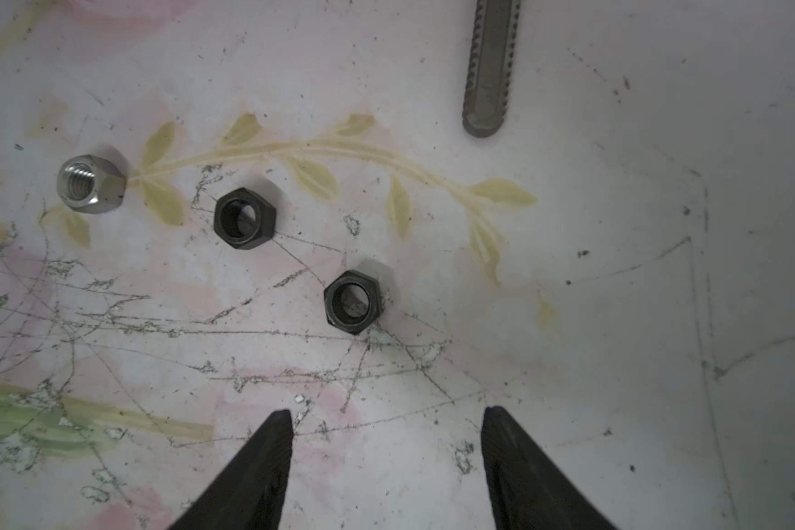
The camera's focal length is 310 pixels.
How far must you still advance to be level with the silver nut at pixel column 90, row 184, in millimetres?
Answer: Around 88 millimetres to go.
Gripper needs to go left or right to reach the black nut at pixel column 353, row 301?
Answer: Confirmed: left.
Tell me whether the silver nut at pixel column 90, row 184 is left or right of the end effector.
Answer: For the silver nut at pixel column 90, row 184, it's left.
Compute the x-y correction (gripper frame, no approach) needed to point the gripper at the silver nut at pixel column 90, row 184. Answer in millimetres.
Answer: You'd move 149 millimetres left and 48 millimetres up.
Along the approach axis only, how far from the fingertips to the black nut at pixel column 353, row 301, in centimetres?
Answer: Around 5.7 centimetres forward.
